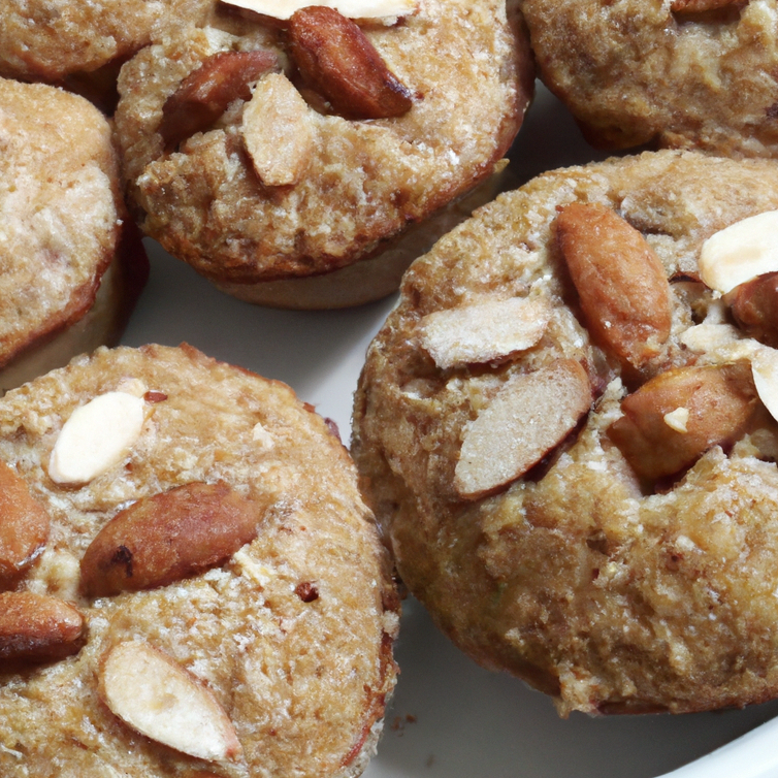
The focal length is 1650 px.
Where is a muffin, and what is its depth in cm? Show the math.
Pixel: (321, 119)
Edge pixels: (147, 233), (501, 1)
Size in the image = √((501 − 147)² + (233 − 1)²) = 423 px
Actual size ≈ 5.0 cm
Distance from the camera = focal length × actual size / size in the image = 1650 × 5.0 / 423 = 19.5 cm
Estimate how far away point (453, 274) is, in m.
0.184
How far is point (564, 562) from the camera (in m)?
0.168
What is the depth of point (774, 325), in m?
0.170
